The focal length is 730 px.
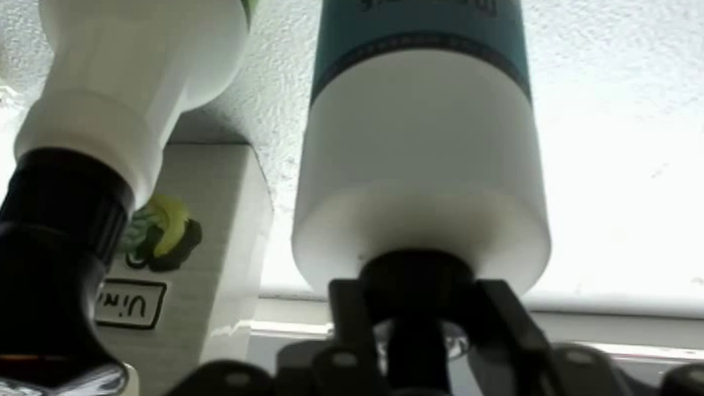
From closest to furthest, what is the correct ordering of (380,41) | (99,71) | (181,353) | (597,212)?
1. (380,41)
2. (99,71)
3. (181,353)
4. (597,212)

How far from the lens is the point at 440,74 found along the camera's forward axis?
17.9cm

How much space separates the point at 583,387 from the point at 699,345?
503 mm

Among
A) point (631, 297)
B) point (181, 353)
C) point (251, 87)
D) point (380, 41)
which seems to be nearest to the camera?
point (380, 41)

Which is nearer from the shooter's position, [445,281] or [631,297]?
[445,281]

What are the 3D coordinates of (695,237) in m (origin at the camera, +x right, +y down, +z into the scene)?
(0.219, 0.026, 0.491)

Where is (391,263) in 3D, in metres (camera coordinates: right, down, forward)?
(0.009, 0.015, 0.167)

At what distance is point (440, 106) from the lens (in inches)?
6.81

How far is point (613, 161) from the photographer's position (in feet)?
1.450

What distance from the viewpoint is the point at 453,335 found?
16.2cm

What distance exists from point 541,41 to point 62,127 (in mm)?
247

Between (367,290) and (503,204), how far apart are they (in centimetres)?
3.5

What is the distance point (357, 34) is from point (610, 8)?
0.208 metres

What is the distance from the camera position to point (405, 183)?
0.162 meters

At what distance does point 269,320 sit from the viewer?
0.589 m

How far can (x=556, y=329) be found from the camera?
58.7 centimetres

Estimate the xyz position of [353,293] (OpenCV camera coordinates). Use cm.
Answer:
(0.0, 2.1, 15.8)

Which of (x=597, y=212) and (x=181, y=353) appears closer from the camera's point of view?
(x=181, y=353)

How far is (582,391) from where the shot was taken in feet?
0.392

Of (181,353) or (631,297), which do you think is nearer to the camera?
(181,353)

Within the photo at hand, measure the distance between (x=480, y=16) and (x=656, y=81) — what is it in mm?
231

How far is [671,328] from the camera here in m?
0.574

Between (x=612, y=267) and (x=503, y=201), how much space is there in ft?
1.303
